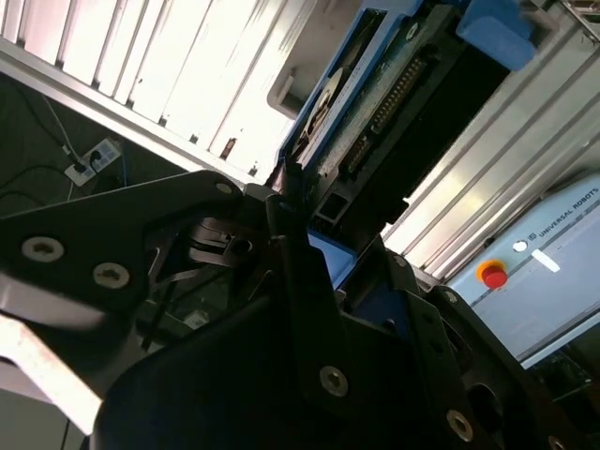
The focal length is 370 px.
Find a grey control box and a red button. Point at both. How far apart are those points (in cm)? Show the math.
Grey control box: pixel (573, 245), depth ≈ 47.4 cm
Red button: pixel (493, 274), depth ≈ 47.5 cm
Difference in the image plane ≈ 11.0 cm
Depth difference = 47.5 − 47.4 = 0.1 cm
Total distance = √(difference in the image plane² + depth difference²) = √(11.0² + 0.1²) = 11.0 cm
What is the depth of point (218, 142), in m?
0.447
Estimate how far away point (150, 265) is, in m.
0.091
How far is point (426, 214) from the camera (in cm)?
49.3
